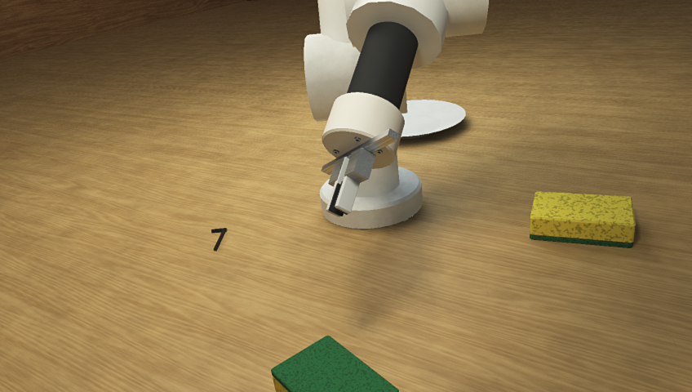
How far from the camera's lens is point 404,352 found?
1.676ft

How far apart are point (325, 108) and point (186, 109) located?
83.3 cm

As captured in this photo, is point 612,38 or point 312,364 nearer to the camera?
point 312,364

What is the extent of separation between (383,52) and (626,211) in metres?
0.374

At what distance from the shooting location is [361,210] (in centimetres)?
71.3

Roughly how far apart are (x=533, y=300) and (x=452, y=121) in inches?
21.35

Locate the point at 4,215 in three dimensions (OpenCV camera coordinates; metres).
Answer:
(-0.572, 0.032, 0.921)

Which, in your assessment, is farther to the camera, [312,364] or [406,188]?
[406,188]

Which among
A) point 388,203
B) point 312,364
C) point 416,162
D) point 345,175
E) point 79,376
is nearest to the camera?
point 345,175

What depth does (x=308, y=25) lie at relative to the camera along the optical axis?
8.201 feet

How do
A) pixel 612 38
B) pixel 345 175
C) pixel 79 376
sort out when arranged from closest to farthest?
pixel 345 175 → pixel 79 376 → pixel 612 38

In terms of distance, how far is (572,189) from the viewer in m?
0.764

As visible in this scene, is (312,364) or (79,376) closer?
(312,364)

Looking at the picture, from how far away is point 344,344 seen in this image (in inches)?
20.90

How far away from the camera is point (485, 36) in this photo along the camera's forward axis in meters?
1.799

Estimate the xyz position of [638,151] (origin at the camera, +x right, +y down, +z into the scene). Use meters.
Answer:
(0.452, -0.069, 0.850)

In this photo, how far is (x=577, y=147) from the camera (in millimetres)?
892

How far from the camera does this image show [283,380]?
443 millimetres

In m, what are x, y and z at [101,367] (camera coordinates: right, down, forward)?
(-0.241, 0.169, 0.542)

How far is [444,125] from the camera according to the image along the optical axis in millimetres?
1040

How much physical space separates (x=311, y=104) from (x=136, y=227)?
0.343 metres

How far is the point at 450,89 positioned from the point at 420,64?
822 mm

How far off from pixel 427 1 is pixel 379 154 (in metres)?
0.131
